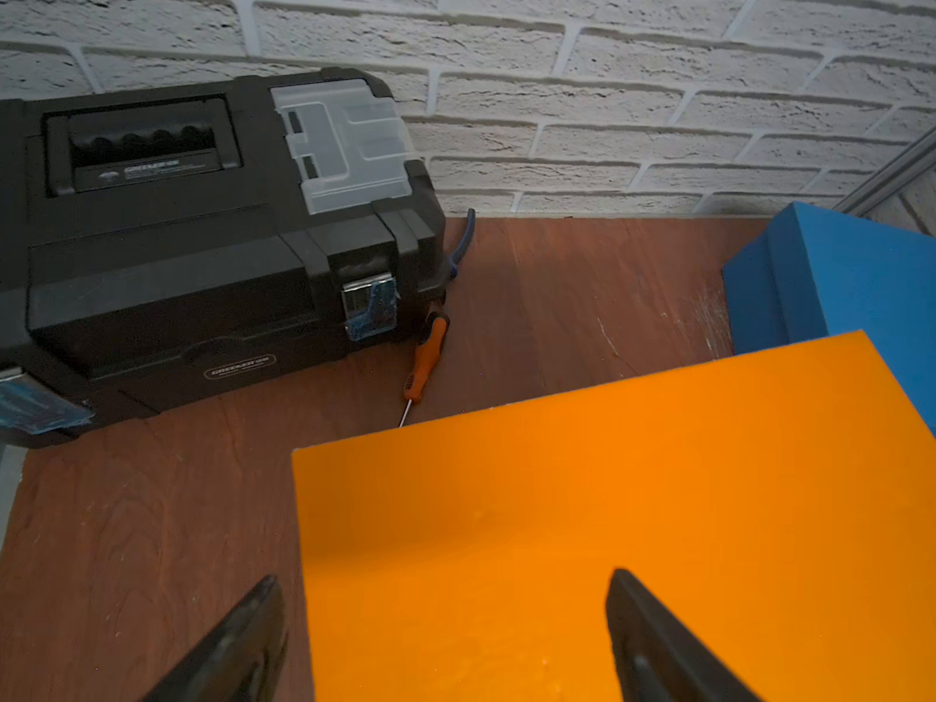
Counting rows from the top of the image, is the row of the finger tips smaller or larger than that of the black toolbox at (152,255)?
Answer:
larger
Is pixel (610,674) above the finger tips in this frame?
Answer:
no
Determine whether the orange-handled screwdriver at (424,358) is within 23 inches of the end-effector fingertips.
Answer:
yes
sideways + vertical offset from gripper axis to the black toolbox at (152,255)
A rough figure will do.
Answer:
left 8 inches, up 1 inch
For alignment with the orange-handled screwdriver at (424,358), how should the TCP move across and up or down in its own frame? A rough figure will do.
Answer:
left 1 inch, down 4 inches
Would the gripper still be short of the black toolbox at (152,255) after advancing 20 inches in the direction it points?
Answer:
no
